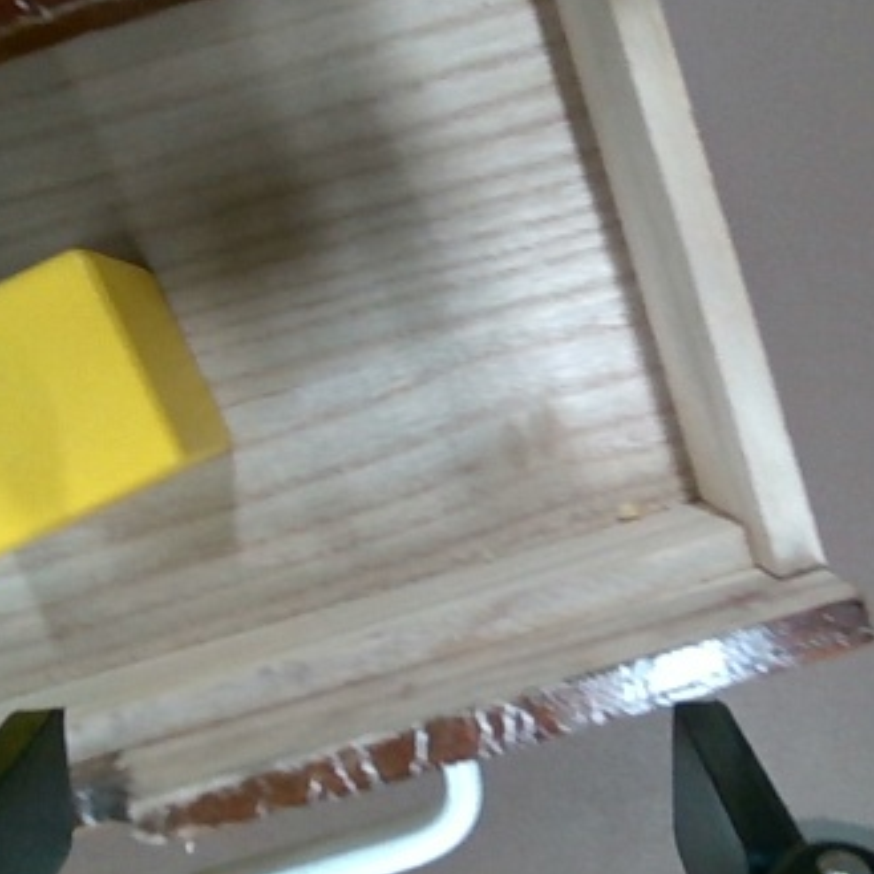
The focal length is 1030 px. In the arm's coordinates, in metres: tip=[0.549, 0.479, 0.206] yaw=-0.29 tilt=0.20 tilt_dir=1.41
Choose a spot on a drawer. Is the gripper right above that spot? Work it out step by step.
Drawer: at (407, 174)
Spot straight below the gripper: (393, 651)
Gap right in the image: about 0.003 m
Gap up in the image: about 0.110 m
Image right, in the arm's axes = (cos(yaw), sin(yaw)) = (cos(-0.29), sin(-0.29)) = (0.958, -0.286)
Image up, in the arm's axes = (-sin(yaw), cos(yaw)) = (0.286, 0.958)
Move = gap right * image right + gap up * image up = 0.003 * (0.958, -0.286) + 0.110 * (0.286, 0.958) = (0.034, 0.105) m
Goal = tip + move = (0.549, 0.479) + (0.034, 0.105) = (0.583, 0.584) m
Distance to move = sqrt(0.034^2 + 0.105^2) = 0.110 m
Lined up (within 0.02 m)? 0.110 >= 0.02, so no
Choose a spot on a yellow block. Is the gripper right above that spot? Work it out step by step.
Yellow block: at (51, 397)
Spot straight below the gripper: (393, 651)
Gap right in the image: about -0.067 m
Gap up in the image: about 0.054 m
Image right, in the arm's axes = (cos(yaw), sin(yaw)) = (cos(-0.29), sin(-0.29)) = (0.958, -0.286)
Image up, in the arm's axes = (-sin(yaw), cos(yaw)) = (0.286, 0.958)
Move = gap right * image right + gap up * image up = -0.067 * (0.958, -0.286) + 0.054 * (0.286, 0.958) = (-0.049, 0.071) m
Goal = tip + move = (0.549, 0.479) + (-0.049, 0.071) = (0.500, 0.550) m
Distance to move = sqrt((-0.049)^2 + 0.071^2) = 0.086 m
Lined up (within 0.02 m)? 0.086 >= 0.02, so no
